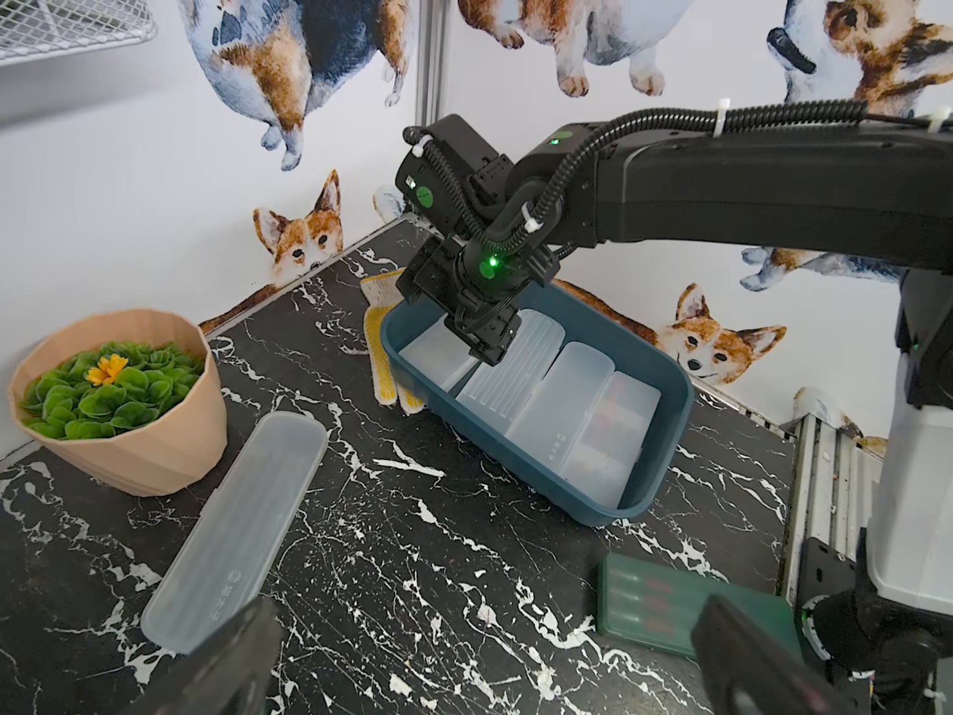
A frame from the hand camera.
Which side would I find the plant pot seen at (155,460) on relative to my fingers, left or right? Left
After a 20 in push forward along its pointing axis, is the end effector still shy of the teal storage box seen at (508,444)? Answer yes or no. No
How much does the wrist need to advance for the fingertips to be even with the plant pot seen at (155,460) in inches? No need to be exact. 9 in
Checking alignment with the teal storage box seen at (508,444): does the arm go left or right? Right
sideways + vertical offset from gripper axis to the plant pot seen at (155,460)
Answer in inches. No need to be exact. Left: 11 in, down: 5 in
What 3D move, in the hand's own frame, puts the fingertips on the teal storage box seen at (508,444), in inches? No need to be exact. Right: 1 in, down: 7 in, forward: 12 in
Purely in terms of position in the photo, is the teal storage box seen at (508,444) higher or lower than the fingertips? Higher
